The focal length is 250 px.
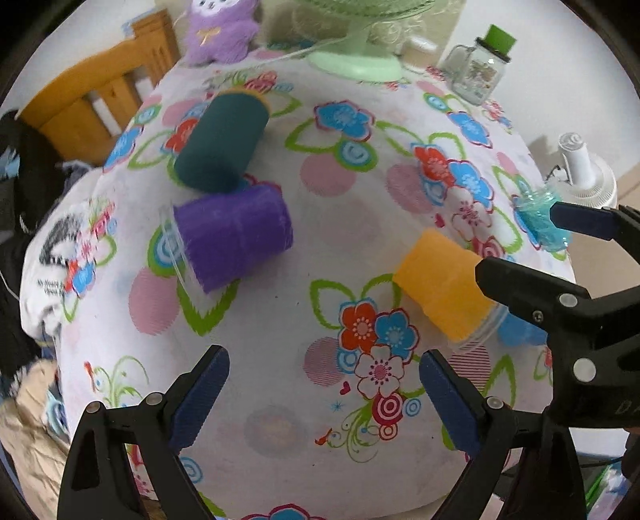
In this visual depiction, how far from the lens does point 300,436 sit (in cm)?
16.3

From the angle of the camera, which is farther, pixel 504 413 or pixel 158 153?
pixel 158 153

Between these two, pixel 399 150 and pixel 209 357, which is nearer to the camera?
pixel 209 357

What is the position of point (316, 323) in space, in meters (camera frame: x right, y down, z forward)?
(-0.005, 0.034, 0.188)

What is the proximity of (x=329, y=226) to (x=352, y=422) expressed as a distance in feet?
0.540

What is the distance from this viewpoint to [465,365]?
7.50 inches

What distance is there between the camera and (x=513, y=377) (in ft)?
0.627

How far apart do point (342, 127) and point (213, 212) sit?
0.651 ft

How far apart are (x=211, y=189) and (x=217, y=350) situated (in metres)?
0.155

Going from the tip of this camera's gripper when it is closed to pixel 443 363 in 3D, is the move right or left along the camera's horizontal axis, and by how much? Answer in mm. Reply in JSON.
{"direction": "right", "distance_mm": 53}

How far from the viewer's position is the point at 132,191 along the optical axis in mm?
201

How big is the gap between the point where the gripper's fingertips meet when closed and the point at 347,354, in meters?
0.062

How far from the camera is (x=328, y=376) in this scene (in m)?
0.178

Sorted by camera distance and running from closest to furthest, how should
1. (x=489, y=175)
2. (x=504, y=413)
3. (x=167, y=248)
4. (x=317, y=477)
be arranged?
(x=504, y=413), (x=317, y=477), (x=167, y=248), (x=489, y=175)

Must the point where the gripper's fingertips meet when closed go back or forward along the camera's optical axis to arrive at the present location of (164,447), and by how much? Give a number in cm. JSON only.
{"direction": "back", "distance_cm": 8.5}

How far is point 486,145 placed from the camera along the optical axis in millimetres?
282

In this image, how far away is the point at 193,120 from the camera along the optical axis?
23.5 cm

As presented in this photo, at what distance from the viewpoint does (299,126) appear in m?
0.242

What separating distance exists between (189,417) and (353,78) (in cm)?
43.1

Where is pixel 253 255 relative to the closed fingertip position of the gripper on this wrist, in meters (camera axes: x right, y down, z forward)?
(-0.044, -0.050, 0.024)

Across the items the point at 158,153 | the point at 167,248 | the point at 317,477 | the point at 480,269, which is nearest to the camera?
the point at 480,269

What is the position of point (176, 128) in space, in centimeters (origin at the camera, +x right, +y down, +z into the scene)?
(-18.7, -19.4, 23.0)

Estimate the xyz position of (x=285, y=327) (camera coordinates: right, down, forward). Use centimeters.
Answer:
(-2.8, 3.7, 18.5)

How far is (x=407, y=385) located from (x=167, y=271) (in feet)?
0.743

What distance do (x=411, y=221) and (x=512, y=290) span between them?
0.529 feet

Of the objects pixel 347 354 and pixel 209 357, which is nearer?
pixel 209 357

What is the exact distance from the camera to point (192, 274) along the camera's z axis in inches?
5.21
